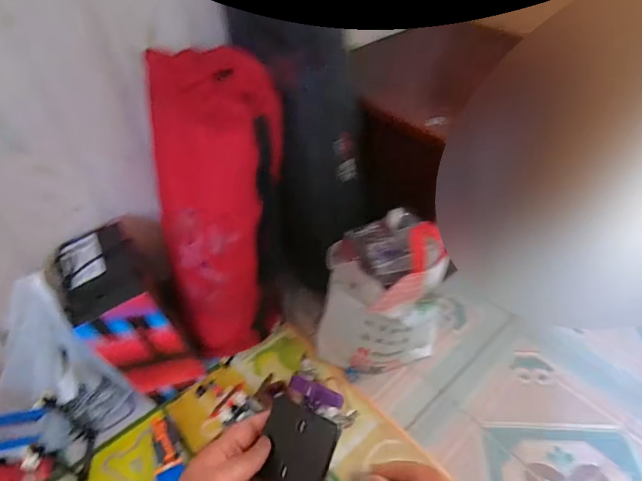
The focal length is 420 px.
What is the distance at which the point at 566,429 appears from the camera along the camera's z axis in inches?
34.50

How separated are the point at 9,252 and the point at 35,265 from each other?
0.051 m

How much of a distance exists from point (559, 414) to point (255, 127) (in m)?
0.865

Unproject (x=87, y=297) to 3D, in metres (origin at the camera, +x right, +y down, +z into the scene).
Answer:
(-0.388, 0.095, 0.695)

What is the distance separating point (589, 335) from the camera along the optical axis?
1.040 metres

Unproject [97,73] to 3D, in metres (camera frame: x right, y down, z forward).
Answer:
(-0.350, -0.262, 0.655)

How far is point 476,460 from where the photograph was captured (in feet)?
2.687

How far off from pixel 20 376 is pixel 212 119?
579 mm

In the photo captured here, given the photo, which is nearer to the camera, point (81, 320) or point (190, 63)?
point (190, 63)

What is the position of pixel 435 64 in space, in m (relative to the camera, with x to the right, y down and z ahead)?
(0.366, -0.563, 1.335)

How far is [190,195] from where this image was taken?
0.707 meters

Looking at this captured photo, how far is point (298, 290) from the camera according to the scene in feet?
3.601

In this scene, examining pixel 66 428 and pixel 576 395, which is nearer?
pixel 66 428

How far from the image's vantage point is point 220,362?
0.939 metres

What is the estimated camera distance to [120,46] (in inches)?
26.01

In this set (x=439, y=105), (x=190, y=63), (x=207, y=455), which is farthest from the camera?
(x=439, y=105)

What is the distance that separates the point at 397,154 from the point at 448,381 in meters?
0.509

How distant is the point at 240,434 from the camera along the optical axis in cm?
38.2

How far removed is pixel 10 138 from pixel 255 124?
361 mm

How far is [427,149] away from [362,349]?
1.409 ft

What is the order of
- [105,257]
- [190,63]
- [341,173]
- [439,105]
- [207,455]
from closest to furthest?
[207,455]
[190,63]
[105,257]
[341,173]
[439,105]

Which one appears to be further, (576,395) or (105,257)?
(576,395)

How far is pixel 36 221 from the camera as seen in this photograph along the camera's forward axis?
0.756 meters
